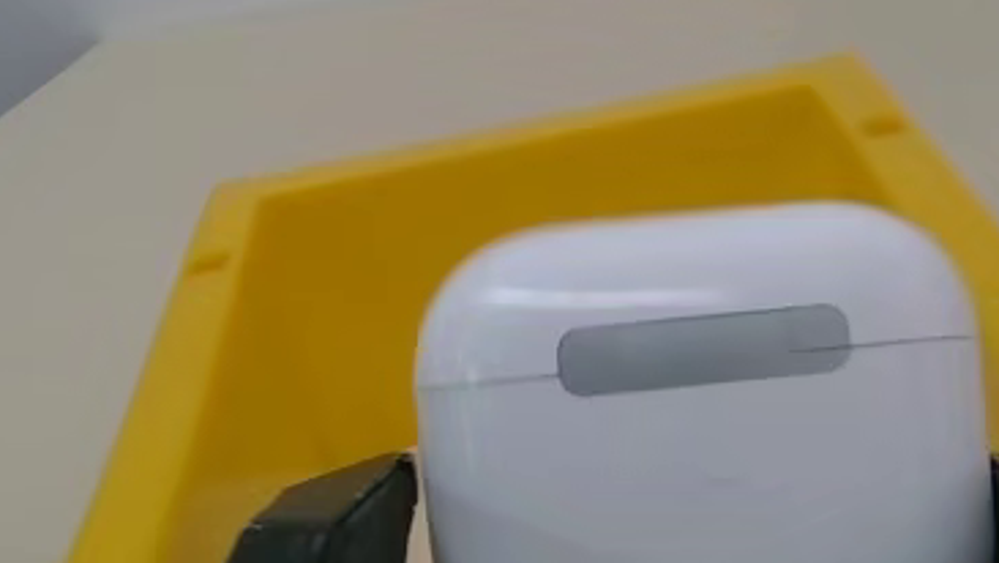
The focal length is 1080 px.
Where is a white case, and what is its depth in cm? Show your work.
Position in the image: (702, 452)
Opposite edges: (422, 477), (988, 427)
Span in the image = sqrt((988 - 422)^2 + (477 - 427)^2) = 568 px
Physical span ≈ 4.9 cm
Distance = focal length * physical span / span in the image = 1080 * 4.9 / 568 = 9.3 cm
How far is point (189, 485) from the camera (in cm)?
13.4
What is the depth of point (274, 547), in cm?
7.8
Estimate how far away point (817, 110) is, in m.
0.168
